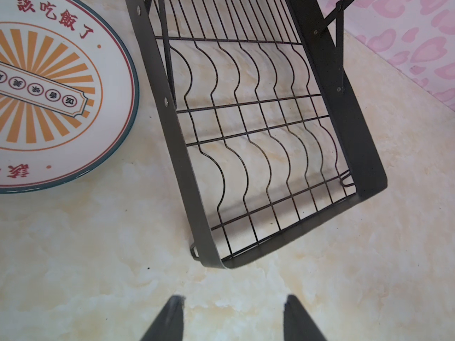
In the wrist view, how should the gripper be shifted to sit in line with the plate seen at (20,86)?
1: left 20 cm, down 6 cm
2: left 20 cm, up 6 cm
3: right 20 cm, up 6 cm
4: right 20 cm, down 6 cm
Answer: 2
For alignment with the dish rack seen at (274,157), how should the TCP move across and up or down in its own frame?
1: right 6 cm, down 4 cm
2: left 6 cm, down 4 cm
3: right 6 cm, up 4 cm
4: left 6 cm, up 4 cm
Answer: 1
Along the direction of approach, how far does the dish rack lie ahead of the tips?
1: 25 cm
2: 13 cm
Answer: 1
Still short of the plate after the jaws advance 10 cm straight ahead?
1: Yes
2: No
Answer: 1
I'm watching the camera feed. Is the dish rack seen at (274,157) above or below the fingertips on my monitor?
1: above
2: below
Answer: 1
